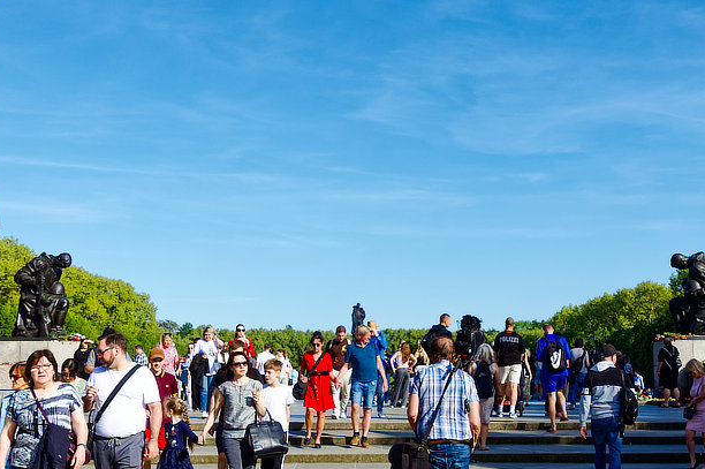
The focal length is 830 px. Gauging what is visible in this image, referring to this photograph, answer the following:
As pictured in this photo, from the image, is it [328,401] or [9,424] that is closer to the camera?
[9,424]

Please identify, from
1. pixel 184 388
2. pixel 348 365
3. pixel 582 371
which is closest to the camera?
pixel 348 365

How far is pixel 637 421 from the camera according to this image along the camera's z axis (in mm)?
15104

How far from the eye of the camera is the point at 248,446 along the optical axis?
27.1ft

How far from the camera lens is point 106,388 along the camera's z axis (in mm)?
6816

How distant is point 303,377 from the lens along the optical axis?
42.8 ft

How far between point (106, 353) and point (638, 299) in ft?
247

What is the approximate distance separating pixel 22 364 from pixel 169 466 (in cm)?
198

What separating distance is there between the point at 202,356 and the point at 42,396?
11708 mm

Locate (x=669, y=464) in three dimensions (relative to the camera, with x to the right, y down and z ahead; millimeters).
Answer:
(4645, 3374, 11840)

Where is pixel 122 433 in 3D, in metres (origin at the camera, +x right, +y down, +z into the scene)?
(-1.80, 1.57, 6.61)

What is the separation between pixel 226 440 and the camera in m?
8.25

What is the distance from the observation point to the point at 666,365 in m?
21.3

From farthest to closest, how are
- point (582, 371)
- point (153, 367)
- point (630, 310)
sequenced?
point (630, 310)
point (582, 371)
point (153, 367)

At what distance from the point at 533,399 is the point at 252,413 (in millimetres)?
20164

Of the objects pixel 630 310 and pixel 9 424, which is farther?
pixel 630 310

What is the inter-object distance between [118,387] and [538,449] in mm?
7542

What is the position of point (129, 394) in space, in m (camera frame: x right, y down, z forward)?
(-1.78, 1.28, 6.71)

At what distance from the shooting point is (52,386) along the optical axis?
625 centimetres

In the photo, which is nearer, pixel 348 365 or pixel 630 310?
pixel 348 365

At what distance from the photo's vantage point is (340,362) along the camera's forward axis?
13706mm

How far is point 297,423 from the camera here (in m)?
15.2

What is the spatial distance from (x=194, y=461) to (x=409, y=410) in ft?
21.7
